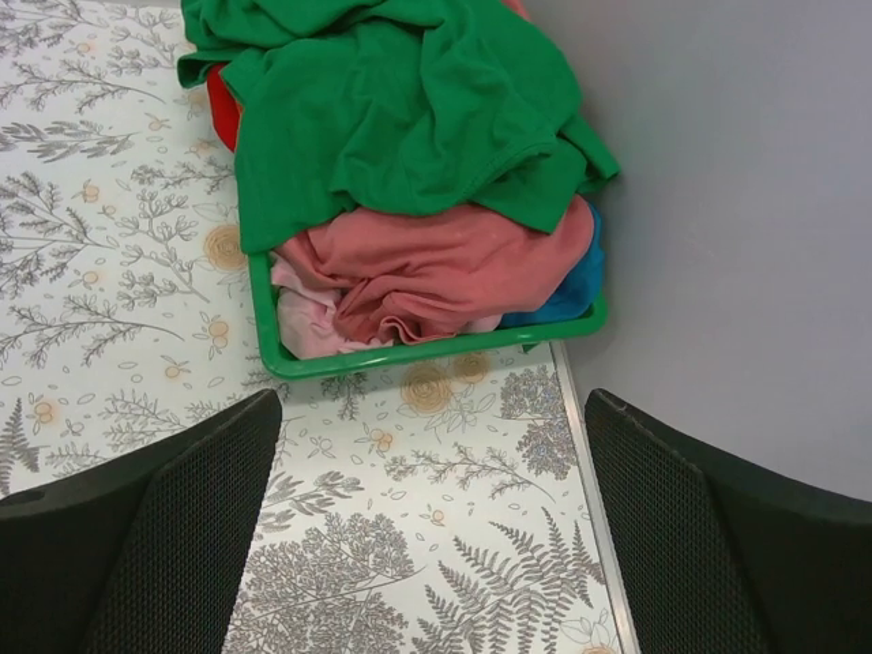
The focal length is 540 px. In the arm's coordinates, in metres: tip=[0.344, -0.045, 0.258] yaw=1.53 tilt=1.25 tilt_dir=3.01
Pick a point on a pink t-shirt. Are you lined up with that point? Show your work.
Pink t-shirt: pixel (436, 271)
Spot straight below the gripper: (349, 482)
Offset right in the image: about 0.036 m
Offset up in the image: about 0.116 m
Image right, in the arm's axes = (cos(yaw), sin(yaw)) = (cos(1.53), sin(1.53)) = (0.041, 0.999)
Image up, in the arm's axes = (-sin(yaw), cos(yaw)) = (-0.999, 0.041)
Move = offset right * image right + offset up * image up = 0.036 * (0.041, 0.999) + 0.116 * (-0.999, 0.041) = (-0.114, 0.041) m
New position = tip + move = (0.344, -0.045) + (-0.114, 0.041) = (0.230, -0.004) m
Distance to move = sqrt((-0.114)^2 + 0.041^2) = 0.121 m
Lined up (within 0.02 m)? 0.121 >= 0.02, so no
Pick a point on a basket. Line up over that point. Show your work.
Basket: pixel (410, 352)
Spot straight below the gripper: (349, 482)
Offset right in the image: about 0.029 m
Offset up in the image: about 0.076 m
Image right, in the arm's axes = (cos(yaw), sin(yaw)) = (cos(1.53), sin(1.53)) = (0.041, 0.999)
Image up, in the arm's axes = (-sin(yaw), cos(yaw)) = (-0.999, 0.041)
Move = offset right * image right + offset up * image up = 0.029 * (0.041, 0.999) + 0.076 * (-0.999, 0.041) = (-0.075, 0.032) m
New position = tip + move = (0.344, -0.045) + (-0.075, 0.032) = (0.269, -0.013) m
Distance to move = sqrt((-0.075)^2 + 0.032^2) = 0.082 m
Lined up before the move (within 0.02 m)? 0.082 >= 0.02, so no
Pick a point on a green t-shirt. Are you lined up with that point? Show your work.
Green t-shirt: pixel (395, 108)
Spot straight below the gripper: (349, 482)
Offset right in the image: about 0.002 m
Offset up in the image: about 0.198 m
Image right, in the arm's axes = (cos(yaw), sin(yaw)) = (cos(1.53), sin(1.53)) = (0.041, 0.999)
Image up, in the arm's axes = (-sin(yaw), cos(yaw)) = (-0.999, 0.041)
Move = offset right * image right + offset up * image up = 0.002 * (0.041, 0.999) + 0.198 * (-0.999, 0.041) = (-0.198, 0.010) m
New position = tip + move = (0.344, -0.045) + (-0.198, 0.010) = (0.146, -0.035) m
Distance to move = sqrt((-0.198)^2 + 0.010^2) = 0.198 m
Lined up (within 0.02 m)? 0.198 >= 0.02, so no
